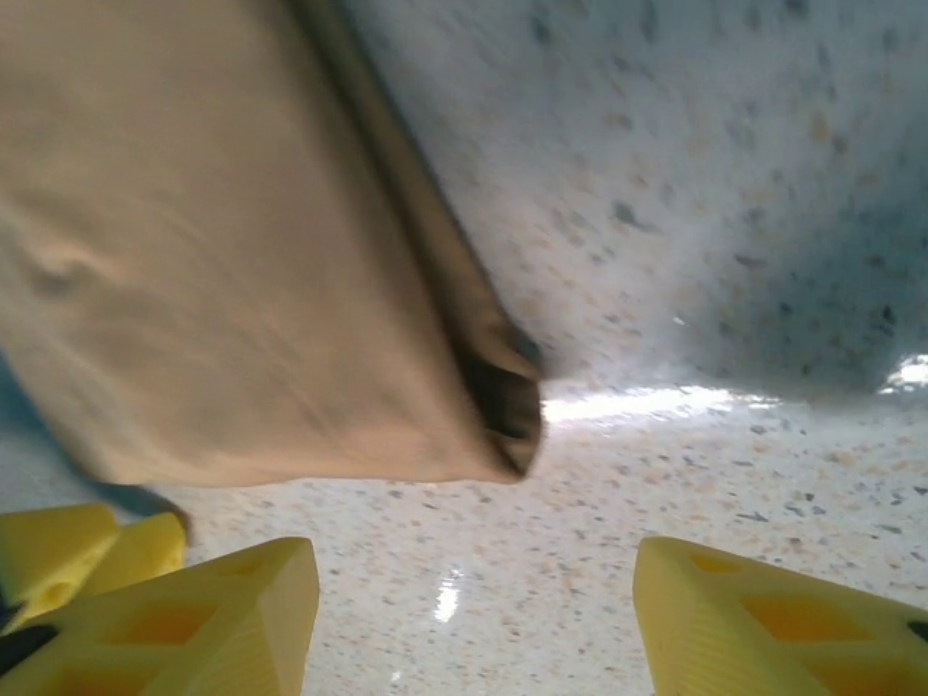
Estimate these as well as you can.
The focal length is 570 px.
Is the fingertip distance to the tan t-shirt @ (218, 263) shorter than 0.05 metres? no
